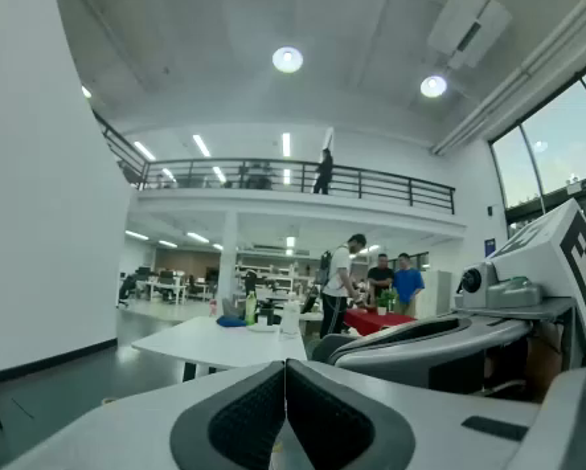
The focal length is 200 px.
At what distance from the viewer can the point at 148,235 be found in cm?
554.1

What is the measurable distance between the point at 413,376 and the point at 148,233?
7.210 meters

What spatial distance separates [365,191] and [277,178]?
222.3 centimetres

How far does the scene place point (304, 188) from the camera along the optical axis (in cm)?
493.8

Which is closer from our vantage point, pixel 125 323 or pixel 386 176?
pixel 125 323

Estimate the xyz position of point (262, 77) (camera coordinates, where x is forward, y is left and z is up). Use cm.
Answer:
(429.9, 67.5, 385.9)

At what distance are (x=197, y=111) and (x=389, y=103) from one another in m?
5.133

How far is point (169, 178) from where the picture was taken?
180.22 inches

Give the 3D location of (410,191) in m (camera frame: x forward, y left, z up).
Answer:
(4.874, -3.046, 1.187)

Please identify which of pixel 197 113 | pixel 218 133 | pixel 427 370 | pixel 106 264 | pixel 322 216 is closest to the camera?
pixel 427 370

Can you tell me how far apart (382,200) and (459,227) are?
218.2 centimetres

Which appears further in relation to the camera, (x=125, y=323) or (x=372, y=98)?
(x=372, y=98)

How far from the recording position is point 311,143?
597.2cm

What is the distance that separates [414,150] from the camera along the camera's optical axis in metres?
5.190

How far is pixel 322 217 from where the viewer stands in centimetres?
424.5

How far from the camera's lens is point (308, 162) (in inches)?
195.30

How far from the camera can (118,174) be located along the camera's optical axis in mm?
1973

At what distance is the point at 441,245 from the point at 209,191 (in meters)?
6.054

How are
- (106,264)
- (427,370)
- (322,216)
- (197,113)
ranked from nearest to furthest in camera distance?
1. (427,370)
2. (106,264)
3. (322,216)
4. (197,113)

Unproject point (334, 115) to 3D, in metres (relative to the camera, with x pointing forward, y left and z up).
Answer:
(5.021, -1.100, 3.178)

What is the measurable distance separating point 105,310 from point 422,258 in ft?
24.166

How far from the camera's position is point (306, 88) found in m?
4.573
